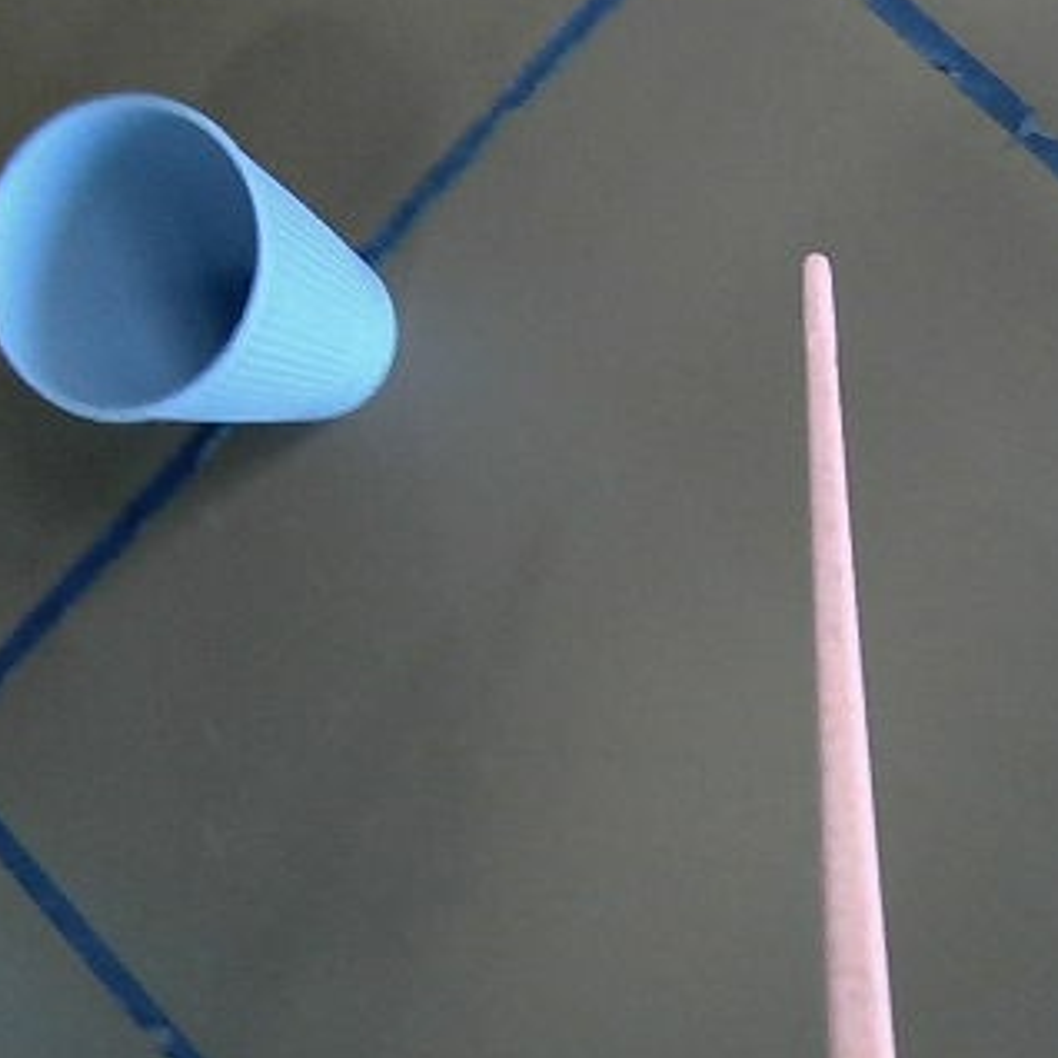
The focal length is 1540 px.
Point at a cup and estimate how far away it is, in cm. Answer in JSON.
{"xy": [158, 284], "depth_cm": 46.7}
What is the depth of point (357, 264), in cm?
47.3
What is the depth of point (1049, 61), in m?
0.455
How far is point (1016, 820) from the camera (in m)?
0.450
